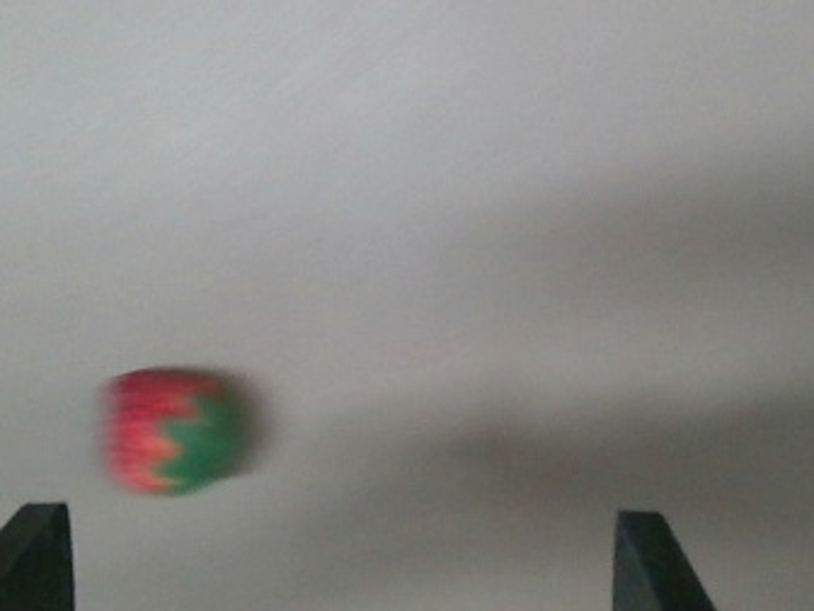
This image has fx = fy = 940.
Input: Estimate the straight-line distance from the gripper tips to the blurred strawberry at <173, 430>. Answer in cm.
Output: Around 11.0 centimetres
